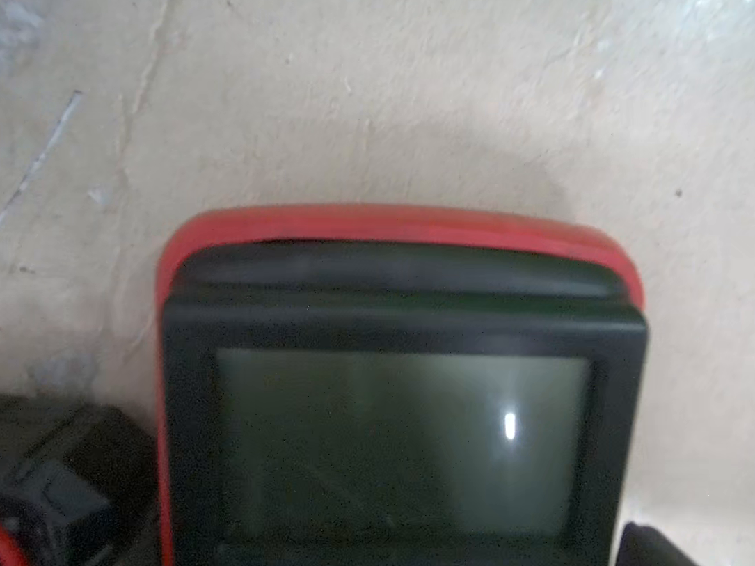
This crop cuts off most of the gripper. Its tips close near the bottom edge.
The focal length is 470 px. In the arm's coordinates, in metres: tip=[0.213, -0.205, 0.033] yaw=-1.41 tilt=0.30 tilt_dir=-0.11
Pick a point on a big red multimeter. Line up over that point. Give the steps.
Big red multimeter: pixel (403, 356)
Where the gripper would land: (398, 548)
Error right in the picture ≈ 0.000 m
Error up in the picture ≈ 0.044 m
Picture right, in the arm's axes = (cos(yaw), sin(yaw)) = (cos(-1.41), sin(-1.41)) = (0.160, -0.987)
Picture up, in the arm's axes = (-sin(yaw), cos(yaw)) = (0.987, 0.160)
Move = error right × picture right + error up × picture up = 0.000 × (0.160, -0.987) + 0.044 × (0.987, 0.160) = (0.043, 0.007) m
Goal = tip + move = (0.213, -0.205) + (0.043, 0.007) = (0.256, -0.198) m
Length of the move = √(0.043² + 0.007²) = 0.044 m
Lined up before moving (within 0.02 m)? 0.044 ≥ 0.02, so no
